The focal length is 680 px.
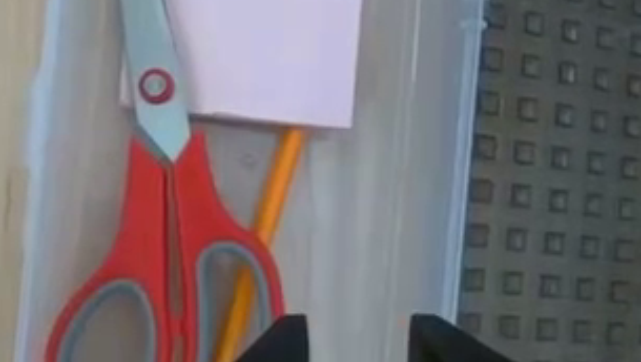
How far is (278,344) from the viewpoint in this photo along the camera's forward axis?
3.61 inches

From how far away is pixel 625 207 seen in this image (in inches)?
11.31

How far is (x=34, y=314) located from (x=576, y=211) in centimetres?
20.8

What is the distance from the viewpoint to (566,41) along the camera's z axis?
11.17 inches

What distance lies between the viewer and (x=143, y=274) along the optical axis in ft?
0.687

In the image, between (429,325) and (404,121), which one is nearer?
(429,325)

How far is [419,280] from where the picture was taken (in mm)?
250

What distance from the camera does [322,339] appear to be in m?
0.241

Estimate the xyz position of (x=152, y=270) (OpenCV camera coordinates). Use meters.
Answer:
(-0.053, 0.028, 0.210)

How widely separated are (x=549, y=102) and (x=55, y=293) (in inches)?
7.83

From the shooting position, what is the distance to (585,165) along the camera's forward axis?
28.2 centimetres

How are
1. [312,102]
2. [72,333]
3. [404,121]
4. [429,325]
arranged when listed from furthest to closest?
[404,121] → [312,102] → [72,333] → [429,325]

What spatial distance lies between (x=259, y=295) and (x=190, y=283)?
0.076ft

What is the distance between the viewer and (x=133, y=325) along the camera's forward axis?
220 millimetres

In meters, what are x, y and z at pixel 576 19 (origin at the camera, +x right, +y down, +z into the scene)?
(0.103, -0.064, 0.286)

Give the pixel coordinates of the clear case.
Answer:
(244, 200)

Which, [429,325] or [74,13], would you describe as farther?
[74,13]

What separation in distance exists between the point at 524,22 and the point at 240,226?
143 mm
